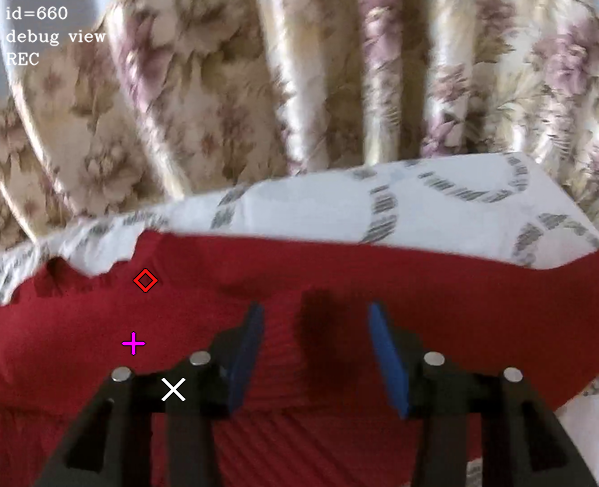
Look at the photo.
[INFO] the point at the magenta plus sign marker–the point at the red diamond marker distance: 52 millimeters.
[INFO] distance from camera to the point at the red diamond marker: 181 millimeters.
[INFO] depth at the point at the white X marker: 65 millimeters.
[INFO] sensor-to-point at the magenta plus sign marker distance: 144 millimeters.
